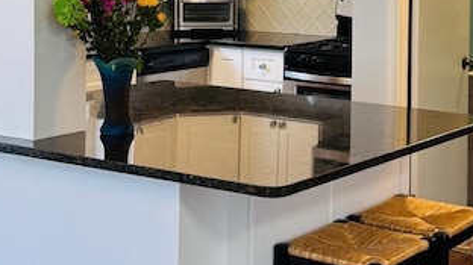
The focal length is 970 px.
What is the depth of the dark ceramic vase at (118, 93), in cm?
297.5
